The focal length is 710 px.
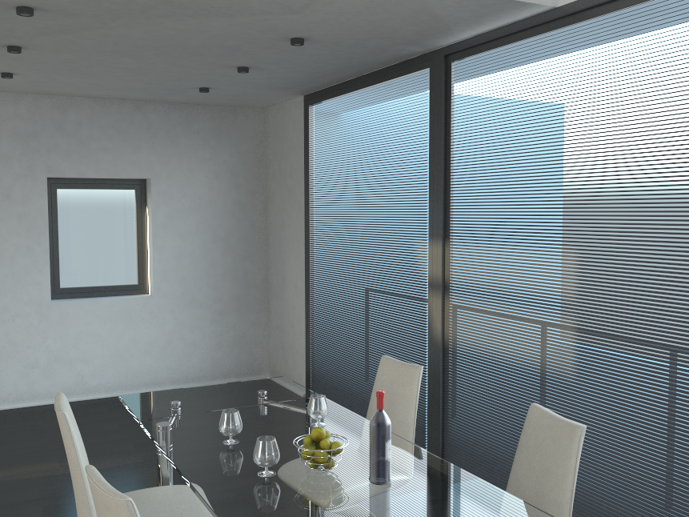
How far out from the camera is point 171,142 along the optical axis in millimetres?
6589

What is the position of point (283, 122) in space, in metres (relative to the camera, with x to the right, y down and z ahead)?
(-0.57, -1.27, 6.62)

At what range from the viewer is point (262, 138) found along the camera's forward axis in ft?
23.0

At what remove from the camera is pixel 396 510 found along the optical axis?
227cm

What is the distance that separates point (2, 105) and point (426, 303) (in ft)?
13.0

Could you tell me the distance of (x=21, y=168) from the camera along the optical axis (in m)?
5.99

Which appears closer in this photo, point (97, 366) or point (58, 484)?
point (58, 484)

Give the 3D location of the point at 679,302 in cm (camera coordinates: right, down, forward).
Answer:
(141, 19, 304)

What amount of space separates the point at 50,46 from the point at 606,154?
325cm

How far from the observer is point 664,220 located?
3.08 metres

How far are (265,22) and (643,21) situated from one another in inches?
73.2

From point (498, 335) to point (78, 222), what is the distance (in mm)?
4152

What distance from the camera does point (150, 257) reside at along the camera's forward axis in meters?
6.63

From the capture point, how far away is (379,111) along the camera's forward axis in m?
5.13

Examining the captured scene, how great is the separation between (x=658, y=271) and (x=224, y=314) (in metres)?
4.61

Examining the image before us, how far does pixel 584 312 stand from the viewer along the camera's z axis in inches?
139

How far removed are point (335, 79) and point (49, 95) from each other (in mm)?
2550

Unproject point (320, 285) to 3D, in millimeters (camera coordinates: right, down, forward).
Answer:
(-206, 229, 6058)

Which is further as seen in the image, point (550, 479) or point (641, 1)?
point (641, 1)

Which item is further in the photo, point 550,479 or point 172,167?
point 172,167

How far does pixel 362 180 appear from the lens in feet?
17.7

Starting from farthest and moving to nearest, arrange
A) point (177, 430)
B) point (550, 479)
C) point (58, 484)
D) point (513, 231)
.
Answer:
1. point (58, 484)
2. point (513, 231)
3. point (177, 430)
4. point (550, 479)

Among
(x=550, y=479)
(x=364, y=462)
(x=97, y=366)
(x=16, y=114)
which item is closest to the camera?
(x=550, y=479)
